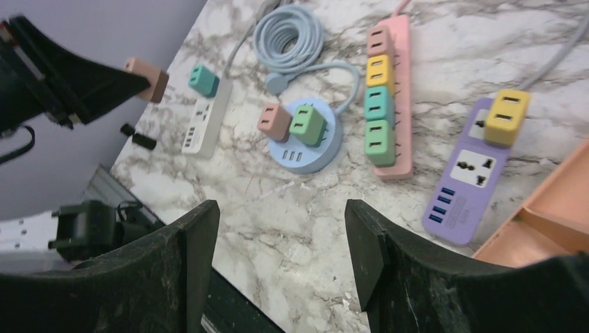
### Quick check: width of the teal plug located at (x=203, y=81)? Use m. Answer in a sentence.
The estimated width of the teal plug located at (x=203, y=81) is 0.050 m.

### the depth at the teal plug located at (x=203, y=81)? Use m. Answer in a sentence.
Along the camera's viewing axis, the teal plug located at (x=203, y=81) is 0.514 m out.

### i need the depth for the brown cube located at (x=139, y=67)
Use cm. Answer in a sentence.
From the lens, the brown cube located at (x=139, y=67) is about 34.3 cm away.

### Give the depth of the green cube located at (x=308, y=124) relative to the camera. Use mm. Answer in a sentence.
The green cube located at (x=308, y=124) appears at a camera distance of 370 mm.

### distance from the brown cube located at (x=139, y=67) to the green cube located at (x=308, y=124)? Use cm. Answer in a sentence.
The segment joining the brown cube located at (x=139, y=67) and the green cube located at (x=308, y=124) has a length of 20.5 cm.

